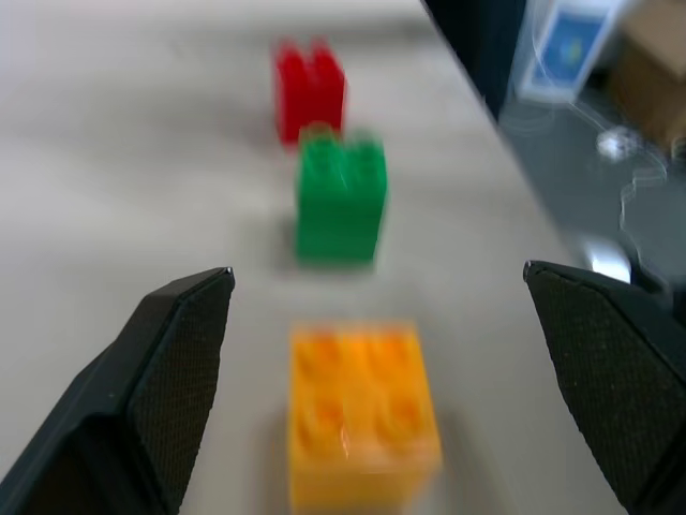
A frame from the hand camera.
[request] What's the distance from my viewpoint to point x=525, y=219? I need it in inches.
[reply] 7.8 in.
[request] Find the depth of point x=321, y=412. I need it in inches.
[reply] 3.7 in.
[request] What's the depth to point x=430, y=417? I need it in inches.
[reply] 3.8 in.
[request] what is distance of point x=187, y=368 to the camera
I need it in inches.
[reply] 2.8 in.
[request] Looking at this photo, what's the depth of point x=189, y=313? I need it in inches.
[reply] 2.9 in.
[request] How distant is point x=187, y=368 from point x=325, y=487? I need it in inches.
[reply] 1.9 in.
[request] Give me the range from the camera to point x=325, y=487. I need it in inches.
[reply] 3.8 in.
[request] depth from camera for point x=286, y=126
I need it in inches.
[reply] 8.1 in.
